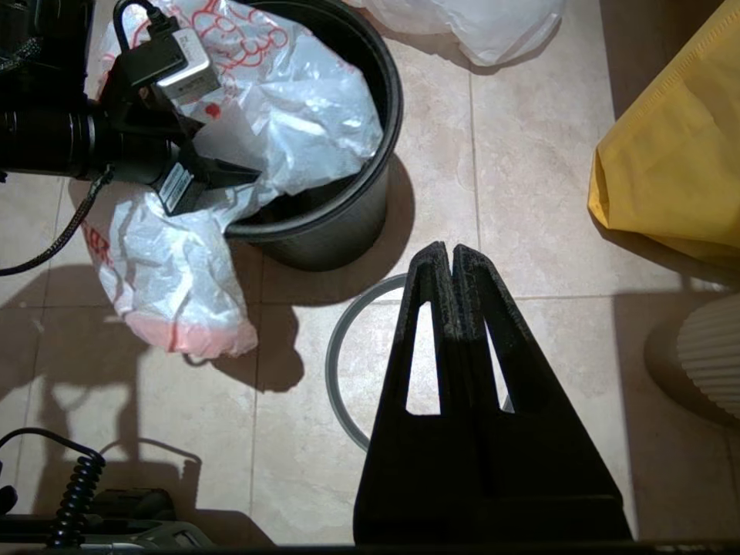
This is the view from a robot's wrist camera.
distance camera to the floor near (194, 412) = 67.2cm
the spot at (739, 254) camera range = 56.1cm
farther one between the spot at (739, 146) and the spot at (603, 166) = the spot at (603, 166)
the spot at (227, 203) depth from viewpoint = 42.8cm
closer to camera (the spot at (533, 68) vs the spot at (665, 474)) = the spot at (665, 474)
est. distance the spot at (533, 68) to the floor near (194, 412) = 69.7cm
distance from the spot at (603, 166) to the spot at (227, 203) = 50.2cm
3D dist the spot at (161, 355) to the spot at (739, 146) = 72.8cm
